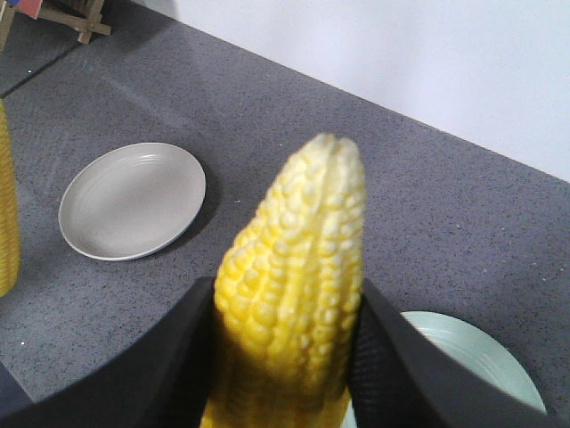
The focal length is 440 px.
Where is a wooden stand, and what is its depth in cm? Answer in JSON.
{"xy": [90, 24], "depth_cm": 91.9}
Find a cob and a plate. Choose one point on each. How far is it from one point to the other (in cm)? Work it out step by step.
Cob: at (288, 285), depth ~ 9.9 cm
Plate: at (137, 196), depth ~ 64.2 cm
Offset in the image plane ~ 21.8 cm
Depth offset = 64.2 - 9.9 = 54.3 cm
Straight-line distance = sqrt(offset in the image plane**2 + depth offset**2) = sqrt(21.8**2 + 54.3**2) = 58.5 cm
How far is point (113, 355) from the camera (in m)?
0.51
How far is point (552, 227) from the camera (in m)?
0.55
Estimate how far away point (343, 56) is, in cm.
68.9
